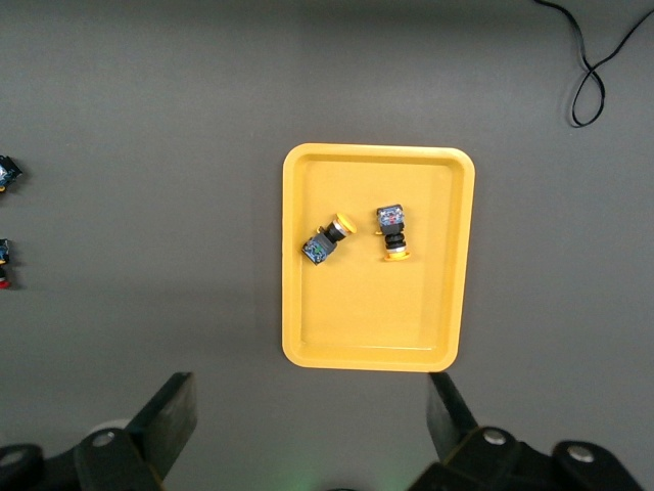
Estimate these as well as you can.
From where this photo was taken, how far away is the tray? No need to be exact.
roughly 618 mm

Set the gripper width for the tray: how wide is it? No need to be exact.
roughly 264 mm

